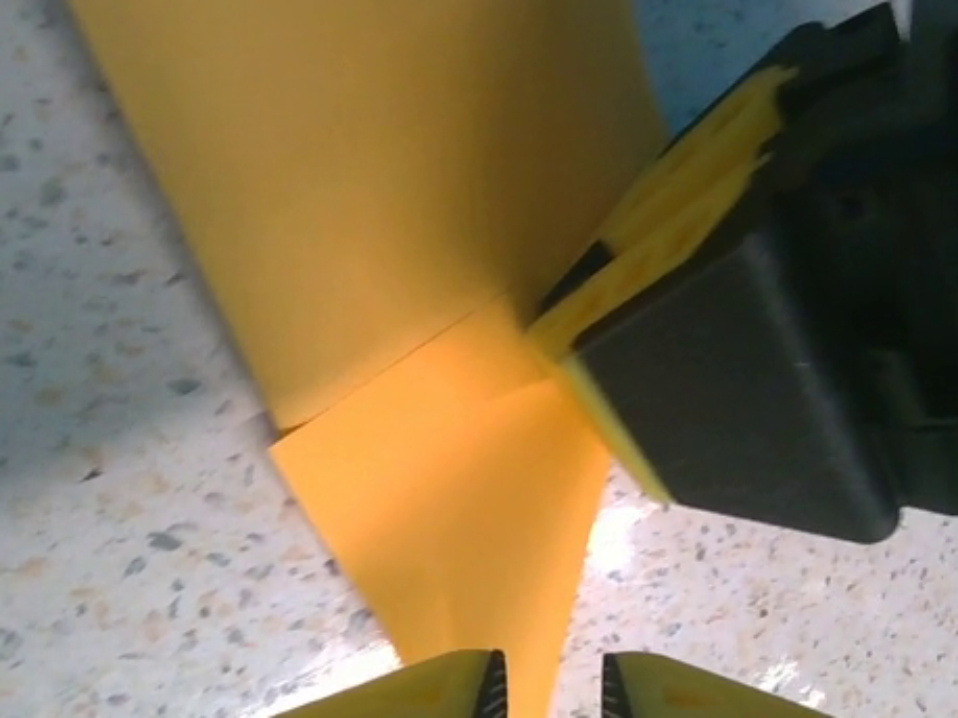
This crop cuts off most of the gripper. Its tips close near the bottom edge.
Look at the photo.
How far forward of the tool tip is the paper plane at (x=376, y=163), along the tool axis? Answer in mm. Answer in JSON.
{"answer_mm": 80}
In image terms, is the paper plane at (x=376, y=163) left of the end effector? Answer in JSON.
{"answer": true}
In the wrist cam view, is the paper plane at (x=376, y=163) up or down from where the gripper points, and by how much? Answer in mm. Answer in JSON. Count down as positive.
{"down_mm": -43}
